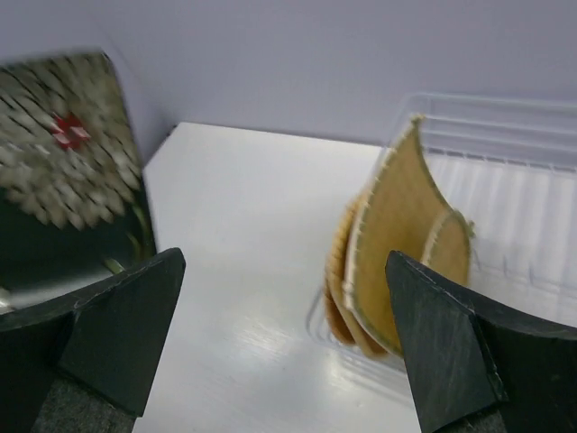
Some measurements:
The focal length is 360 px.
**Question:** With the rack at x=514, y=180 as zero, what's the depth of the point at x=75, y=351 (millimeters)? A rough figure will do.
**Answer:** roughly -459 mm

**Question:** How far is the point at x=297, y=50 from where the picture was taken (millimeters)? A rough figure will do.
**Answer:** roughly 546 mm

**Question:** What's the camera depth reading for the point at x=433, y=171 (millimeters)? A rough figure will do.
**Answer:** roughly 588 mm

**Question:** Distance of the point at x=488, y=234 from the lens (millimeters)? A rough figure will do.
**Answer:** roughly 504 mm

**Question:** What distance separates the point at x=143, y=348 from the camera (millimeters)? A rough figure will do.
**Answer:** roughly 114 mm

